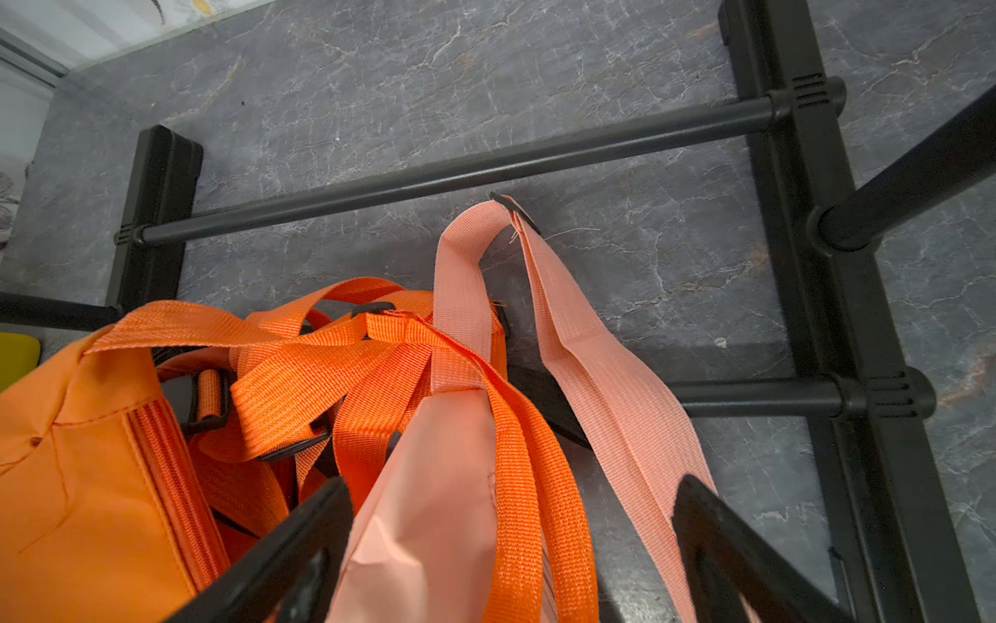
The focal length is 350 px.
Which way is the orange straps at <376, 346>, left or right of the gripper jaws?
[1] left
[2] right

1

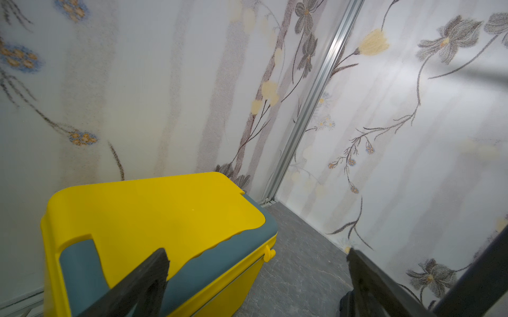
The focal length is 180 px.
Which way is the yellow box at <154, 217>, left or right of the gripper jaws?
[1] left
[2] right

1

